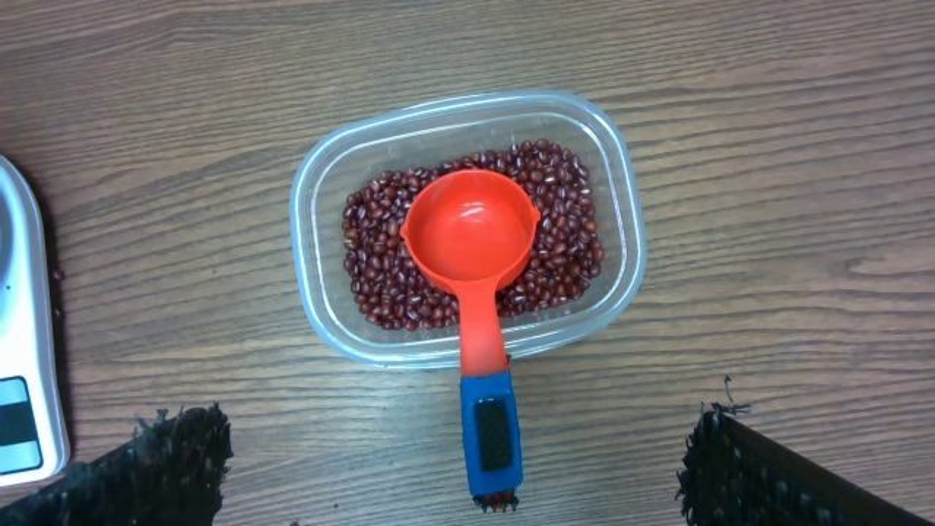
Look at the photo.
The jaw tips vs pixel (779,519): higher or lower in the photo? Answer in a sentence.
In the photo, the jaw tips appear higher than pixel (779,519).
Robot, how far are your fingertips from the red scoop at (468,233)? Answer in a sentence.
The distance from the fingertips to the red scoop at (468,233) is 16.6 centimeters.
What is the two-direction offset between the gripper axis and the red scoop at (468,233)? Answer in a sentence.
Aligning the claw with the red scoop at (468,233) in the gripper's own frame takes 0.1 centimeters right and 2.0 centimeters down.
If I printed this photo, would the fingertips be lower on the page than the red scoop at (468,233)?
Yes.
